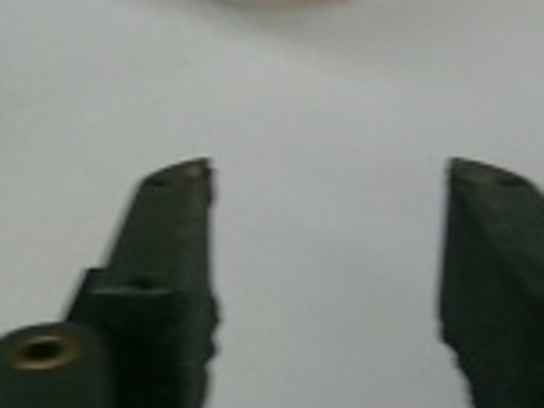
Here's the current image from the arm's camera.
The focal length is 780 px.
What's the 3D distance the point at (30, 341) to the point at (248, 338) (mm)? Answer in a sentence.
Going straight from the point at (30, 341) to the point at (248, 338) covers 114 mm.

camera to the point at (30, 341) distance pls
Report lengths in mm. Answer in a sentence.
The camera is separated from the point at (30, 341) by 72 mm.

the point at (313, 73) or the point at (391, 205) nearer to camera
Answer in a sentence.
From the camera's viewpoint, the closer of the point at (313, 73) and the point at (391, 205) is the point at (391, 205).

